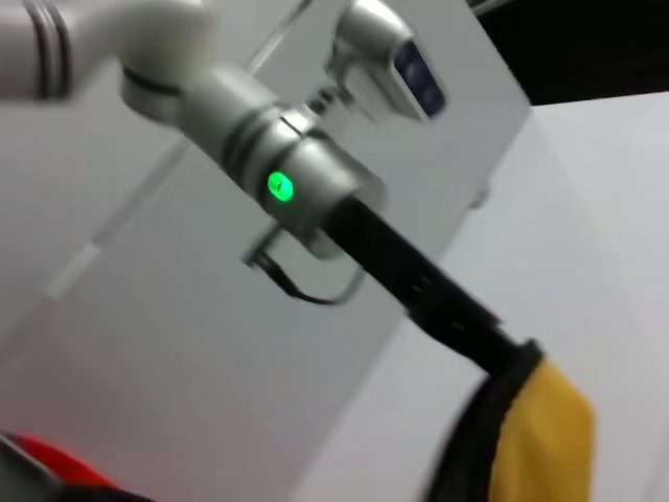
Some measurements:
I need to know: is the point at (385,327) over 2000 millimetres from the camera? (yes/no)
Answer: no
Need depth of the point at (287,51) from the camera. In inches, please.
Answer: 30.6 inches
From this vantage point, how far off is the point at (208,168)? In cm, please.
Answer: 73.0 centimetres
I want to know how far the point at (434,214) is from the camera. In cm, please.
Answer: 91.5 centimetres
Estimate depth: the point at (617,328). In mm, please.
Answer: 687 millimetres
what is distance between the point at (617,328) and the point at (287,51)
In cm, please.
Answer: 49.7 centimetres
